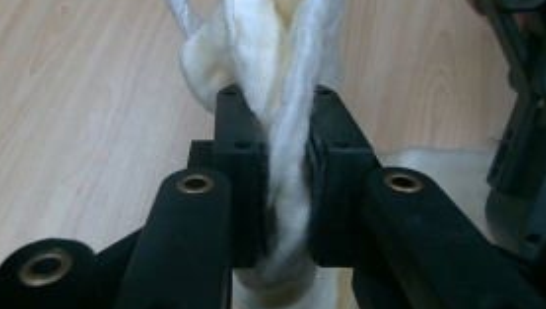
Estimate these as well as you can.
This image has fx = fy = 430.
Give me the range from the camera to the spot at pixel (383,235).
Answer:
Roughly 2.7 inches
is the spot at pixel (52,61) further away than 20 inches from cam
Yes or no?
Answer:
No
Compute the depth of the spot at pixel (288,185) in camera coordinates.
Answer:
Roughly 3.6 inches
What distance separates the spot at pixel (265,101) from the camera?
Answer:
Roughly 3.8 inches
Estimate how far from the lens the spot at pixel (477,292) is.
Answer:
Roughly 2.2 inches
